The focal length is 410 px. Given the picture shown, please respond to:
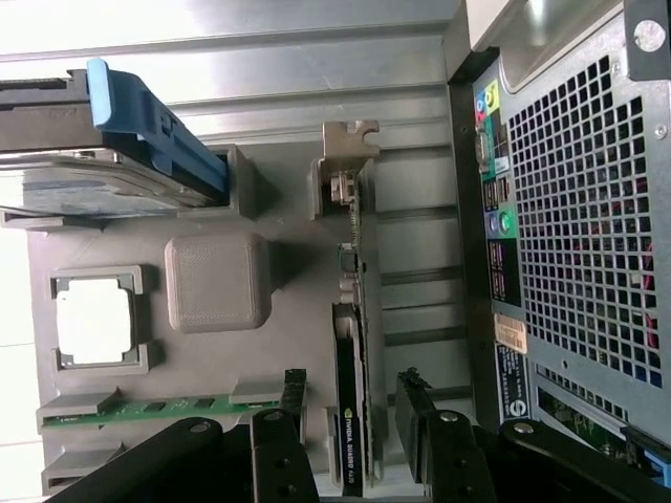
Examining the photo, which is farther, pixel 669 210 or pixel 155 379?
pixel 155 379

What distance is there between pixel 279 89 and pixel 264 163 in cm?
5.0

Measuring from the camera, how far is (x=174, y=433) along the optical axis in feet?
0.317

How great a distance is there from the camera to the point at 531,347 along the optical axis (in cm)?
21.0

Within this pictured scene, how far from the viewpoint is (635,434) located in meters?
0.139

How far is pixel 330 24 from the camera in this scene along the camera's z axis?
0.264m

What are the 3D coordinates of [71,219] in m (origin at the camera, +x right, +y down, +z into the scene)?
(-0.143, -0.020, 0.223)

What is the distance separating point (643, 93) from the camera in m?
0.125

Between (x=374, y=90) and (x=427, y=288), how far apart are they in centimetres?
13.3

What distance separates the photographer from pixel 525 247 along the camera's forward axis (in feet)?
0.673

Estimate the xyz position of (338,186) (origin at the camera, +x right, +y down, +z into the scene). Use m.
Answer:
(0.002, -0.034, 0.198)

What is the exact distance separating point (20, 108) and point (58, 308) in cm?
16.9

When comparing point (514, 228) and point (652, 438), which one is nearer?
point (652, 438)

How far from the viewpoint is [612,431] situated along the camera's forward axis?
15.5 centimetres

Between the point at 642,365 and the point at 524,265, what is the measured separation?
0.268 ft

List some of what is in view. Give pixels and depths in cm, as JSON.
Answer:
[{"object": "gpu", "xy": [348, 430], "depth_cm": 18.8}, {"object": "grey tray", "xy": [215, 283], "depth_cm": 12.0}]

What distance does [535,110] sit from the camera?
0.186m
